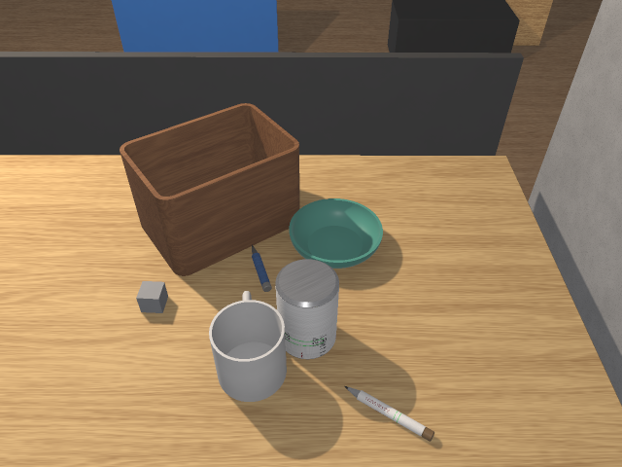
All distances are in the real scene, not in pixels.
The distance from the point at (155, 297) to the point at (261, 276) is 14.6 cm.
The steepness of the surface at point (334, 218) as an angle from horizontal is 39°.
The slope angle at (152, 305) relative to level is 90°.
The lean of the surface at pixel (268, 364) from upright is 0°.
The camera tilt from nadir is 46°.
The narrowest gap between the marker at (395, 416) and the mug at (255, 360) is 7.2 cm.
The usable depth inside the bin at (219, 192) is 13.6 cm.
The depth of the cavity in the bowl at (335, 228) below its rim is 3.3 cm.
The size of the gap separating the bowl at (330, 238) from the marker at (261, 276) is 5.0 cm.
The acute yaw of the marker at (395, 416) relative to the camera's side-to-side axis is 33°.
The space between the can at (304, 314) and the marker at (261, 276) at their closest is 5.4 cm.
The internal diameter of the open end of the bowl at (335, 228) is 13.0 cm.
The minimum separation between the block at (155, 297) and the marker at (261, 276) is 12.6 cm.
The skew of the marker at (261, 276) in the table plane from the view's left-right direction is 72°.
